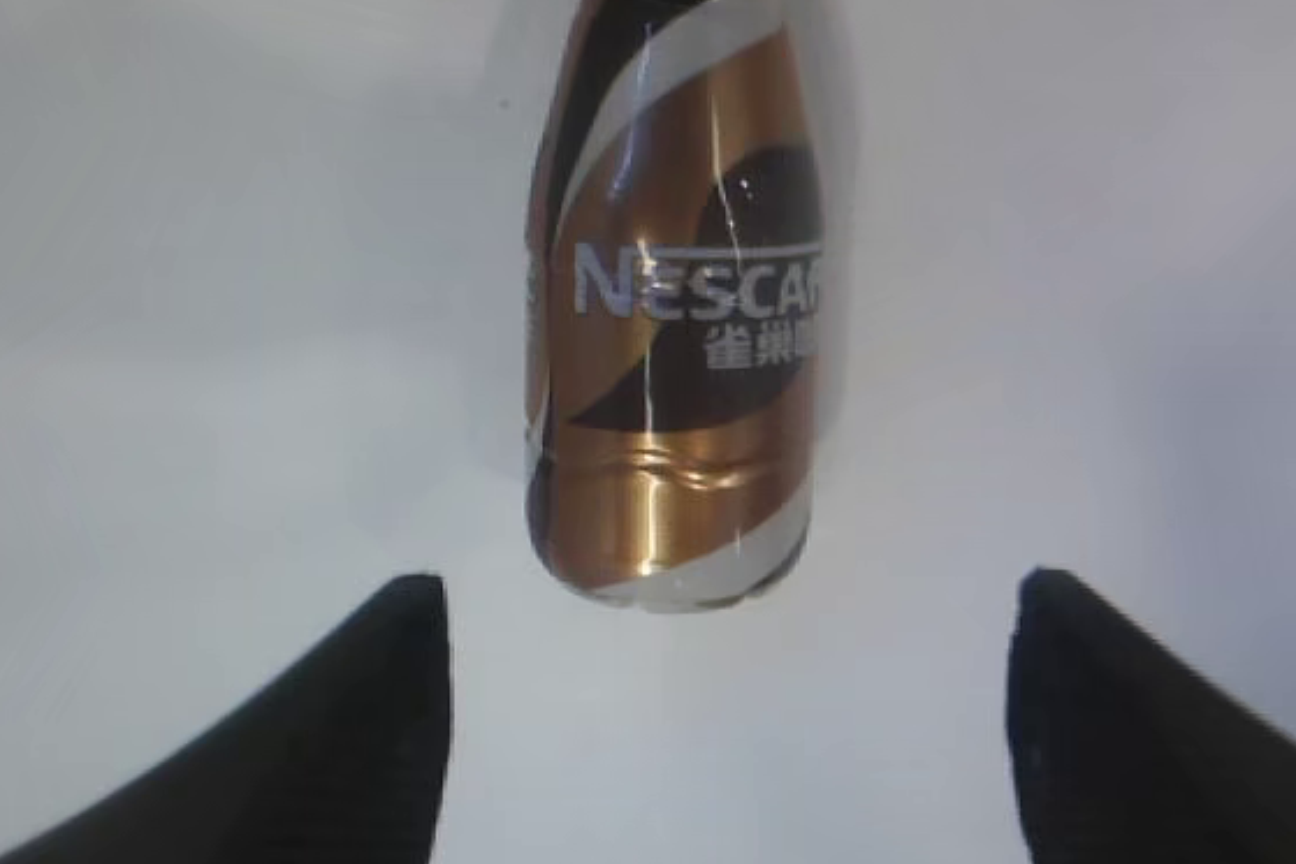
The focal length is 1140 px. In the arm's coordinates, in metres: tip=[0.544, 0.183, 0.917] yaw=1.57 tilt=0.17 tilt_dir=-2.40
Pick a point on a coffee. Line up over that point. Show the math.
Coffee: at (678, 253)
Where the gripper would land: (781, 412)
Offset right in the image: about -0.018 m
Offset up in the image: about 0.030 m
Image right, in the arm's axes = (cos(yaw), sin(yaw)) = (cos(1.57), sin(1.57)) = (0.001, 1.000)
Image up, in the arm's axes = (-sin(yaw), cos(yaw)) = (-1.000, 0.001)
Move = offset right * image right + offset up * image up = -0.018 * (0.001, 1.000) + 0.030 * (-1.000, 0.001) = (-0.030, -0.018) m
New position = tip + move = (0.544, 0.183) + (-0.030, -0.018) = (0.514, 0.165) m
Distance to move = sqrt((-0.030)^2 + (-0.018)^2) = 0.035 m
Lined up before the move (within 0.02 m)? 0.035 >= 0.02, so no
